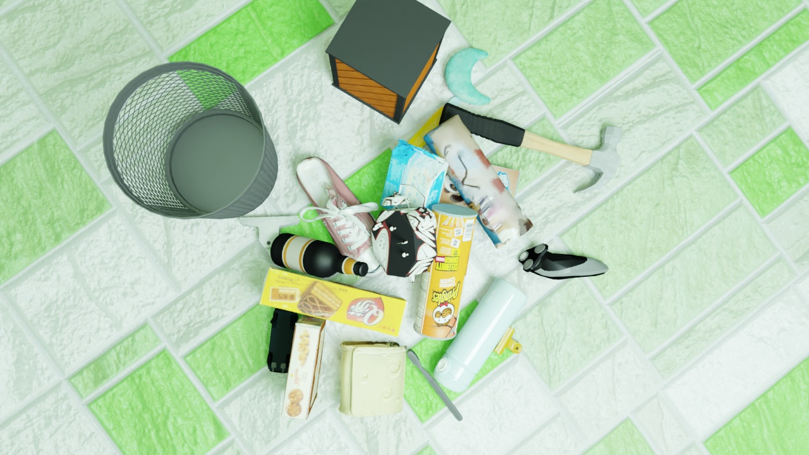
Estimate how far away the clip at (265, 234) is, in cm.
101.5
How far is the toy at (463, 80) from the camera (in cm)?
104.0
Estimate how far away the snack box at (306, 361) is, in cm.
94.0
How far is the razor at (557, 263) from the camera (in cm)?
102.3
